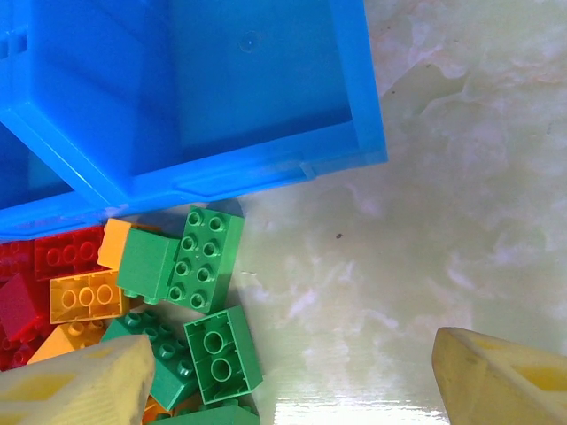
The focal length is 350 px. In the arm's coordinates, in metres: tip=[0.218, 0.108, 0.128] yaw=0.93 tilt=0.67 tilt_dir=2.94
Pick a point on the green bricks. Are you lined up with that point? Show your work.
Green bricks: at (205, 258)
Spot straight below the gripper: (356, 304)
Error right in the picture ≈ -0.088 m
Error up in the picture ≈ 0.029 m
Picture right, in the arm's axes = (cos(yaw), sin(yaw)) = (cos(0.93), sin(0.93)) = (0.598, 0.802)
Picture up, in the arm's axes = (-sin(yaw), cos(yaw)) = (-0.802, 0.598)
Move = error right × picture right + error up × picture up = -0.088 × (0.598, 0.802) + 0.029 × (-0.802, 0.598) = (-0.076, -0.053) m
New position = tip + move = (0.218, 0.108) + (-0.076, -0.053) = (0.142, 0.055) m
Length of the move = √((-0.076)² + (-0.053)²) = 0.093 m
Lined up (within 0.02 m)? 0.093 ≥ 0.02, so no
